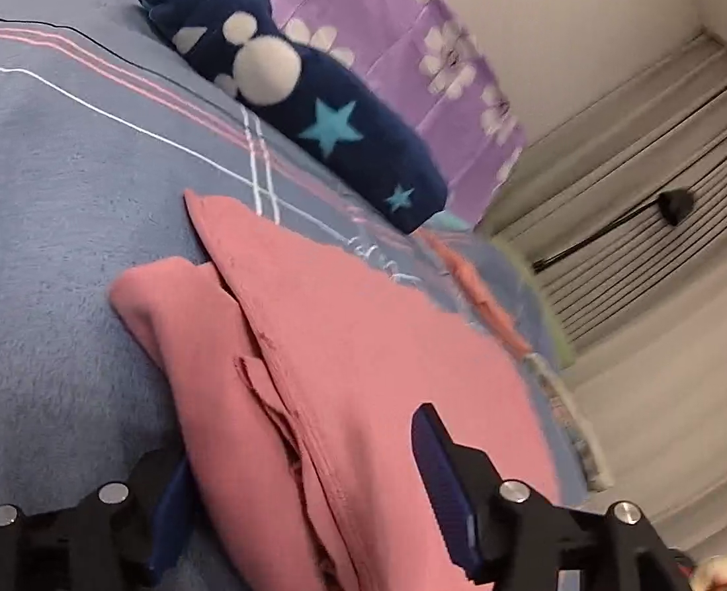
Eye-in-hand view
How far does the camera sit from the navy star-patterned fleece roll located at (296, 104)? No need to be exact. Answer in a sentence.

From the lens, the navy star-patterned fleece roll located at (296, 104) is about 32 cm away.

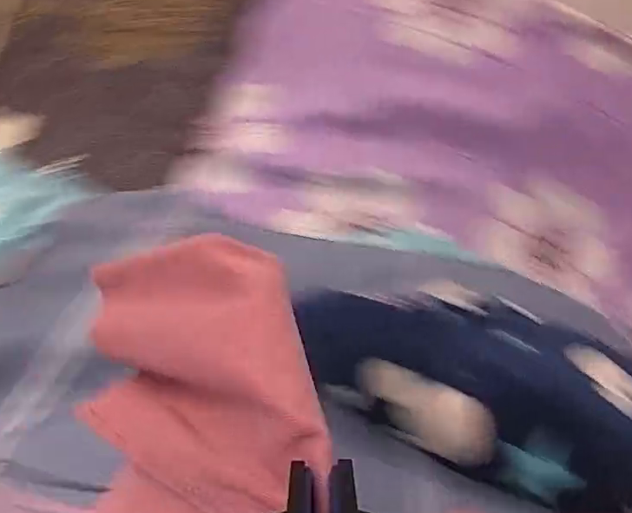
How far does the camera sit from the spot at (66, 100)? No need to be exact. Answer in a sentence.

From the lens, the spot at (66, 100) is about 84 cm away.

